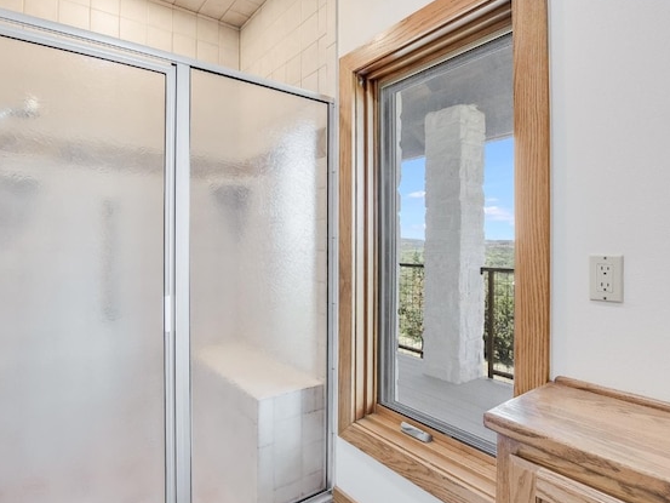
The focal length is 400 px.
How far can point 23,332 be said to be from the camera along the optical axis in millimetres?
1088

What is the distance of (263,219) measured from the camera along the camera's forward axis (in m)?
1.56

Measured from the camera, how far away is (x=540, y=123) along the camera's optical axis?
42.9 inches

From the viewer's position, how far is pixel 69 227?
3.76 ft

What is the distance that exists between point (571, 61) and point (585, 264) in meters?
0.52

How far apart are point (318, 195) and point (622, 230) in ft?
3.56

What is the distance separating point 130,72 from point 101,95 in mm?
124

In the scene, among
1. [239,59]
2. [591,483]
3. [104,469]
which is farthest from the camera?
[239,59]

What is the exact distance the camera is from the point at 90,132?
3.84 ft

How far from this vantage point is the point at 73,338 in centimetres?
116

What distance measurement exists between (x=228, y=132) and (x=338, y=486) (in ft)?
5.01

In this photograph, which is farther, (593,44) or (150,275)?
(150,275)

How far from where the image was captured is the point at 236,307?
1483 mm

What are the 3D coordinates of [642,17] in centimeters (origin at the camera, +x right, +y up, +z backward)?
(70, 53, -93)

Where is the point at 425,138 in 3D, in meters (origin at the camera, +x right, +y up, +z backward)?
(0.37, 0.46, -1.64)

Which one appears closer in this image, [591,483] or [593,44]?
[591,483]

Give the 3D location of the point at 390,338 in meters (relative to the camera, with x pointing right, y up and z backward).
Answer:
(0.24, -0.37, -1.74)

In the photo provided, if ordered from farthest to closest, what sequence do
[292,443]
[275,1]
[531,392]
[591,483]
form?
[275,1] → [292,443] → [531,392] → [591,483]

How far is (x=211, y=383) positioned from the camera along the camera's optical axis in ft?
4.65

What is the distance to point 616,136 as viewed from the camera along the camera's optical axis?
974 mm

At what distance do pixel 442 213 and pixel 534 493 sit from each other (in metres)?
1.02

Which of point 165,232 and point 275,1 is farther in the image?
point 275,1

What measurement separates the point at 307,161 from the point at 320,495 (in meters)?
1.44
